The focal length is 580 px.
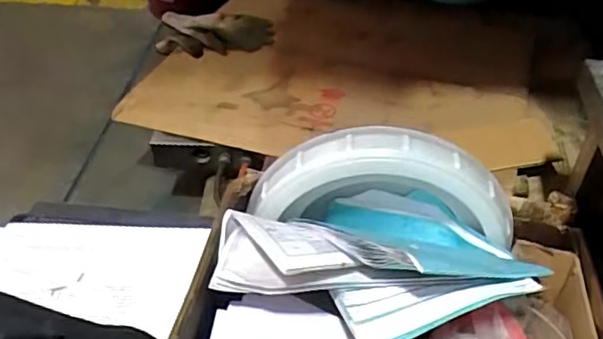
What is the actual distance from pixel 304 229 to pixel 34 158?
2.744ft

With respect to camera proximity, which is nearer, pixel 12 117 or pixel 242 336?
pixel 242 336

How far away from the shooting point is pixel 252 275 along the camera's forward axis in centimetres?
63.5

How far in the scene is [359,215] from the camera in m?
0.76

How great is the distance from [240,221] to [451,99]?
47.5 cm

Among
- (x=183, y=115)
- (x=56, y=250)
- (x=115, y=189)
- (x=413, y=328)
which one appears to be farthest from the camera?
(x=115, y=189)

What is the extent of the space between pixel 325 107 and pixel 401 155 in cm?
33.8

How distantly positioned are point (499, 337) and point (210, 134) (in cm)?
54.0

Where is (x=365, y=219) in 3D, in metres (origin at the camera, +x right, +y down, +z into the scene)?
(0.085, 0.065, 0.759)

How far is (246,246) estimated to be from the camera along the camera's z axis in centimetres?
68.0

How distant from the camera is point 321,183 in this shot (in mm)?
687

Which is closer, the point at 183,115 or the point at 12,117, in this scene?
the point at 183,115

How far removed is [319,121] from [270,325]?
38.0 centimetres

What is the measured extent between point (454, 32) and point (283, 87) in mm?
387

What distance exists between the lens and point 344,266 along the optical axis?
623mm

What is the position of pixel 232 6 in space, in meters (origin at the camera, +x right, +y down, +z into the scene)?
(-0.142, -0.342, 1.222)

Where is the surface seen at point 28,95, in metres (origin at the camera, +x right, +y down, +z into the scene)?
(-0.591, -0.166, 1.352)

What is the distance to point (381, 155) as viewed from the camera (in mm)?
655

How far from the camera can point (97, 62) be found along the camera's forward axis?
1.44m

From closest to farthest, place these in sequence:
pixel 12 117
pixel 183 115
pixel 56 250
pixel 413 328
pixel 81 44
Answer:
pixel 413 328
pixel 56 250
pixel 183 115
pixel 12 117
pixel 81 44

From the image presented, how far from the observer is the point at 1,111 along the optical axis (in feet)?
4.40

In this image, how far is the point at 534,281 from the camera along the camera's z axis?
0.59 m
